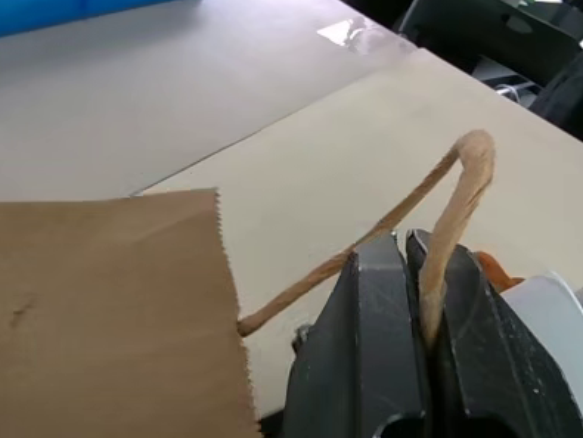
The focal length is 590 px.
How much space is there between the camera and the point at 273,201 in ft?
1.276

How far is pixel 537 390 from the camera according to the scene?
0.060m

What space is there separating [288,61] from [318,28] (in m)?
0.113

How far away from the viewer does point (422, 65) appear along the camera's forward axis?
68.0 cm

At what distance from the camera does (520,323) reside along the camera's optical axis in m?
0.067

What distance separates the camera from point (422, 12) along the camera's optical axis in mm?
1128

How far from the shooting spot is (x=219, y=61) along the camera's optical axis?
51.5cm

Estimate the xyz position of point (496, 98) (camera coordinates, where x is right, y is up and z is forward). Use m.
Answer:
(0.254, 0.150, 0.698)

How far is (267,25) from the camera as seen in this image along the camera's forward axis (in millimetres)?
607

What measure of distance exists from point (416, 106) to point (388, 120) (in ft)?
0.203

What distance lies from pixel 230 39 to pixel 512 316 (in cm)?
52.7

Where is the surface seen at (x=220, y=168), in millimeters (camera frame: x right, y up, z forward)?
(-46, 34, 399)

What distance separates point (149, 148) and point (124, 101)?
0.055 meters

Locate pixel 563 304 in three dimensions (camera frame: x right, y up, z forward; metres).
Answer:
(0.061, -0.019, 0.124)

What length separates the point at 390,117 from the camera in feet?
1.767

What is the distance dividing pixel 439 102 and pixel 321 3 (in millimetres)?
212

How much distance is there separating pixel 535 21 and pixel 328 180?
35.62 inches

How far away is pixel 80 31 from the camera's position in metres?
0.479
